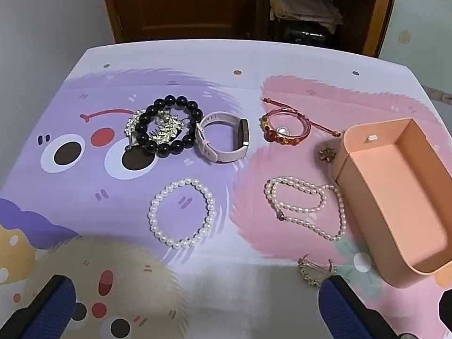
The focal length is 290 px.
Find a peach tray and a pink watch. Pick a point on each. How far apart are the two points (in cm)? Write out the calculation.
Peach tray: at (416, 222), depth ≈ 25.9 cm
Pink watch: at (212, 154), depth ≈ 30.7 cm
Offset across the image ≈ 24.6 cm
Depth offset = 30.7 − 25.9 = 4.8 cm
Total distance = √(offset across the image² + depth offset²) = √(24.6² + 4.8²) = 25.1 cm
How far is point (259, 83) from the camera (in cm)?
40.5
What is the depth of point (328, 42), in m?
1.051
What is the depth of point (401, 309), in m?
0.215
